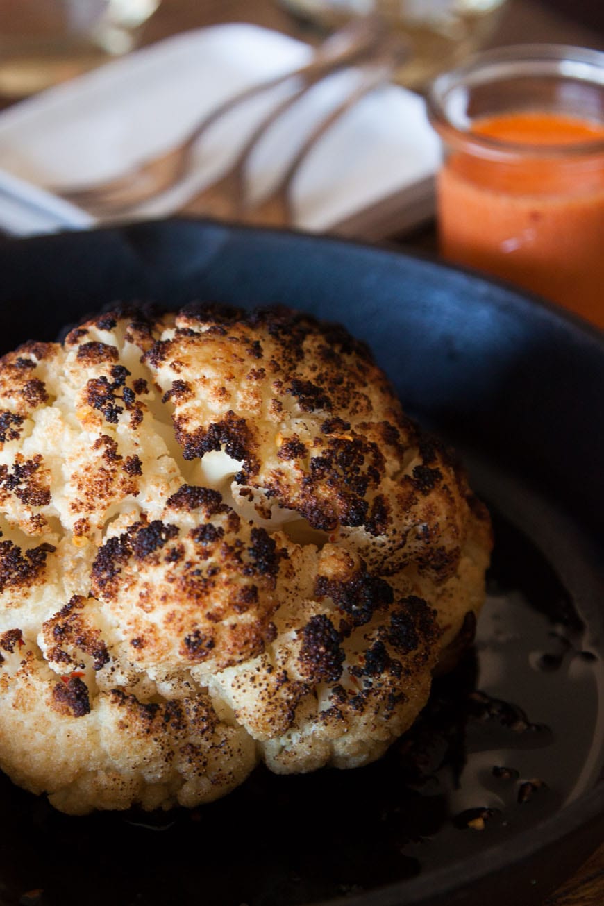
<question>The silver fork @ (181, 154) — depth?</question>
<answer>25.6 inches.</answer>
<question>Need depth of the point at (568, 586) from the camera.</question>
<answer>18.4 inches.</answer>
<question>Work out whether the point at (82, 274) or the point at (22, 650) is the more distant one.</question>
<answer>The point at (82, 274).</answer>
